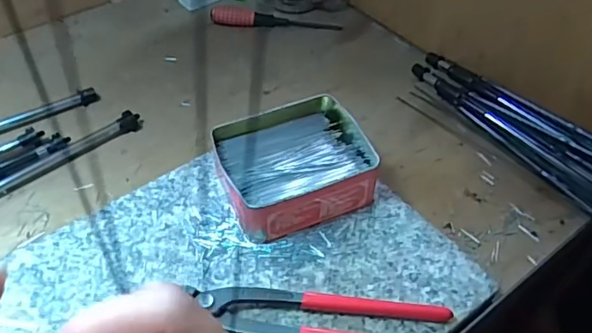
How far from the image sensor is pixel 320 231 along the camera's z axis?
1.448ft

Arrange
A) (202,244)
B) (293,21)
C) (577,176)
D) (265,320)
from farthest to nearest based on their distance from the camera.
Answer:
(293,21) → (577,176) → (202,244) → (265,320)

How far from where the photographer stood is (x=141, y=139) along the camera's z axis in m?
0.55

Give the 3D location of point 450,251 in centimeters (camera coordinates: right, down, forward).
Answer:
(12.5, 6.8, 43.1)

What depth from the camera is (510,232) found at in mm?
479

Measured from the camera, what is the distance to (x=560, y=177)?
19.26 inches

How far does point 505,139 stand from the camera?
0.54m

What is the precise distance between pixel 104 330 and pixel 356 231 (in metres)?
0.30

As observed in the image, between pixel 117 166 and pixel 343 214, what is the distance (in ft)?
0.75

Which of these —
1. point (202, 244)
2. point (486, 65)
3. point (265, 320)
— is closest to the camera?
point (265, 320)

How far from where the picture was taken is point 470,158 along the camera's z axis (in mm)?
539

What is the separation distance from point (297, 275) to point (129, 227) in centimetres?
14.6

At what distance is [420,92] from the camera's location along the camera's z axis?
60.5 cm

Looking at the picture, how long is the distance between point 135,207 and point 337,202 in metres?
0.17

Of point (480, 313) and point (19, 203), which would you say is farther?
point (19, 203)

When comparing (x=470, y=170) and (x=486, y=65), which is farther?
(x=486, y=65)

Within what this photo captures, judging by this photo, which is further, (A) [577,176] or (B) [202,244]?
(A) [577,176]

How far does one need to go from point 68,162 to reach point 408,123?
350mm

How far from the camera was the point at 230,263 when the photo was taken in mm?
421

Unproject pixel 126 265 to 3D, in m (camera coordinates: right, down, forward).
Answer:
(-0.133, 0.078, 0.420)

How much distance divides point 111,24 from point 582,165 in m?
0.57

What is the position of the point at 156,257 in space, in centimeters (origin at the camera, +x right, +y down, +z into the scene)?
(-11.1, 7.2, 42.6)

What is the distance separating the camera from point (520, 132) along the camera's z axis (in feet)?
1.74
